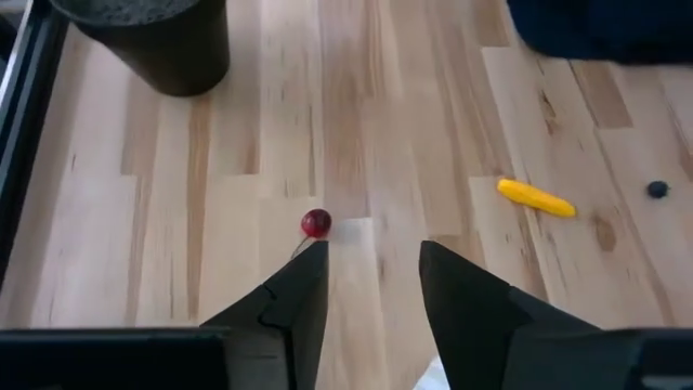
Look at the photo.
point (24, 55) depth (from camera)	307 millimeters
closer to camera (point (354, 286) vs point (154, 117))	point (354, 286)
closer to camera (point (329, 336) vs point (298, 40))	point (329, 336)
